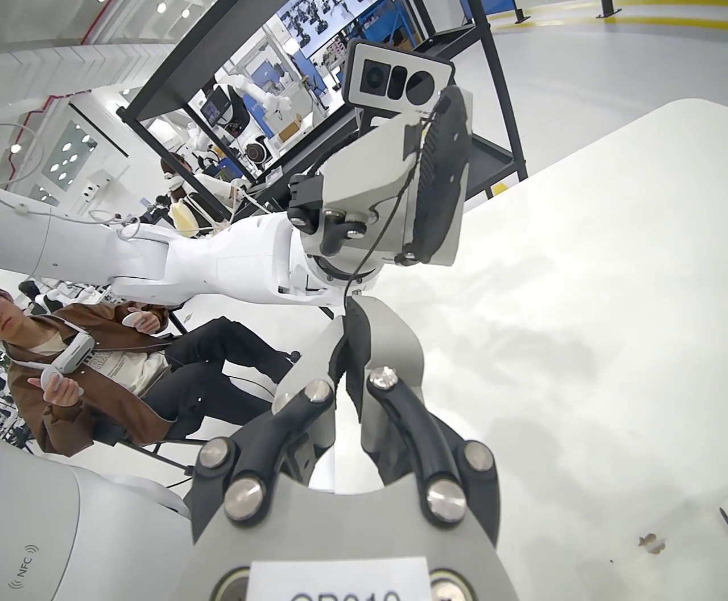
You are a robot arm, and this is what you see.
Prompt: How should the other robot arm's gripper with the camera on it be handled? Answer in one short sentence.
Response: Avoid bumping its camera or snagging the thin black cable that runs along it.

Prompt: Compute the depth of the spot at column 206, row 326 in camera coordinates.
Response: 1029 millimetres or so.

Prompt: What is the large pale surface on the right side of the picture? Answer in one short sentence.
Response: It is a white tabletop.

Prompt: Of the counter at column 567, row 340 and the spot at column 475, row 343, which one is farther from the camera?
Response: That's the spot at column 475, row 343.

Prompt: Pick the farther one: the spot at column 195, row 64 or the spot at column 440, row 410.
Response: I think the spot at column 195, row 64.

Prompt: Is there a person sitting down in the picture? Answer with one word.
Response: Yes

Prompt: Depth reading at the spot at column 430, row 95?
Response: Its depth is about 161 millimetres.

